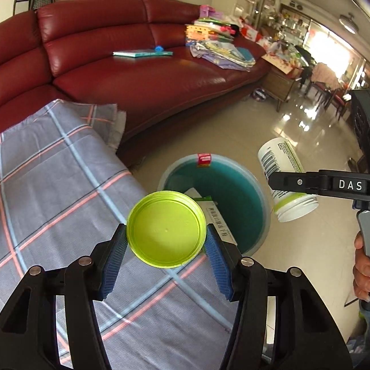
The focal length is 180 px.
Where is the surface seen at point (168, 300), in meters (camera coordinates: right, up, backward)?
(-0.016, -0.134, -0.170)

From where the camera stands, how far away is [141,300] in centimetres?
16.4

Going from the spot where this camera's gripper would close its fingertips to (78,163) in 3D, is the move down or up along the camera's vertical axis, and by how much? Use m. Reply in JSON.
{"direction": "up", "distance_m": 0.070}

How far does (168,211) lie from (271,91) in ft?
6.408

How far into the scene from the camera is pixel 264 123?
1.377 metres

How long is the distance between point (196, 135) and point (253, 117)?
0.689 meters

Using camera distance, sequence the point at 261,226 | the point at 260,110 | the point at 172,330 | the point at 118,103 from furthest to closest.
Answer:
the point at 260,110, the point at 118,103, the point at 261,226, the point at 172,330

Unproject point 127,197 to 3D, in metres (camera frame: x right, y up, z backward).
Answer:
(-0.079, -0.017, -0.230)

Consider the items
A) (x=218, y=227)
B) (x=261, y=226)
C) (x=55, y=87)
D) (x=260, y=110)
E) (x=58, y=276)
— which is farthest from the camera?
(x=260, y=110)

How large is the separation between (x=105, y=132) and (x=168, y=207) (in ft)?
1.336

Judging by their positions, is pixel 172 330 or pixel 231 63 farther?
pixel 231 63

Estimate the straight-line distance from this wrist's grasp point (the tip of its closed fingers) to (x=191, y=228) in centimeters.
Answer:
2.2

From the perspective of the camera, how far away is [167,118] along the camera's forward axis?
658 mm

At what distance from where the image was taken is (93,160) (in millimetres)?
252

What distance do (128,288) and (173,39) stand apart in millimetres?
1449

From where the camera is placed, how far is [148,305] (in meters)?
0.163

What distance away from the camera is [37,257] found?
154 mm

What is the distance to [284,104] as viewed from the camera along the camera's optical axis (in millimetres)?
1834

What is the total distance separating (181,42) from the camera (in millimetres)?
1033

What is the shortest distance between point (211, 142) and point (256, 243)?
2.821 ft

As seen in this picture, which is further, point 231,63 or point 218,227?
point 231,63

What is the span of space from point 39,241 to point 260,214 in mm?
401

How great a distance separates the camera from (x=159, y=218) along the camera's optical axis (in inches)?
4.83

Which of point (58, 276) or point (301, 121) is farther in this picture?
point (301, 121)

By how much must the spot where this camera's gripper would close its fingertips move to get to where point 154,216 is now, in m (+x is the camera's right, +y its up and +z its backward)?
(-0.006, 0.012, 0.007)

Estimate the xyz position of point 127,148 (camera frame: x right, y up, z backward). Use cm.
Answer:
(-20.7, 13.3, -59.9)

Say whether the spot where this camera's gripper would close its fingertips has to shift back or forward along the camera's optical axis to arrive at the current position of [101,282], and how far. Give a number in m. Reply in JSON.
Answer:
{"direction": "back", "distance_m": 0.069}
